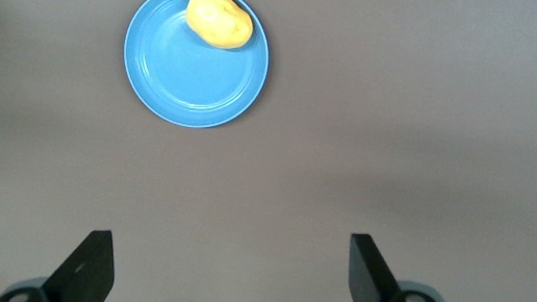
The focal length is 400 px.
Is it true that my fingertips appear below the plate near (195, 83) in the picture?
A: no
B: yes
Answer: B
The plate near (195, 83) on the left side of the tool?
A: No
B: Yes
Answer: B
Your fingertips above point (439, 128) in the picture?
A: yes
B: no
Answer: B
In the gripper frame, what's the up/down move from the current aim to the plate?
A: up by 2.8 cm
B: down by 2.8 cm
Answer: A
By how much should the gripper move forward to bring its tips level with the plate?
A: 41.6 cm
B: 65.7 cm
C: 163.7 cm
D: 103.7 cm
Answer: A
